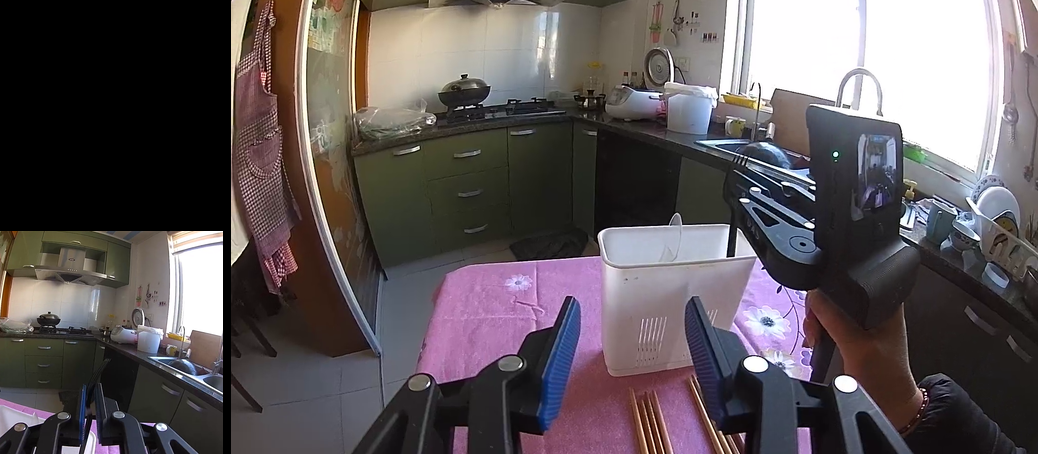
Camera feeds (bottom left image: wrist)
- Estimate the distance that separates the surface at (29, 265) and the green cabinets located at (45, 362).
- 129.0 centimetres
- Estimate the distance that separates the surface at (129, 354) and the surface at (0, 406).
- 95.4 centimetres
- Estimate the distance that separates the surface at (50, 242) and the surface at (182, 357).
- 205.6 centimetres
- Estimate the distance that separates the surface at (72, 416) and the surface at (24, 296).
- 219.3 centimetres
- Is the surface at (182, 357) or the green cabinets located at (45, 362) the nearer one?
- the surface at (182, 357)
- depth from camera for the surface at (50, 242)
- 138.5 centimetres
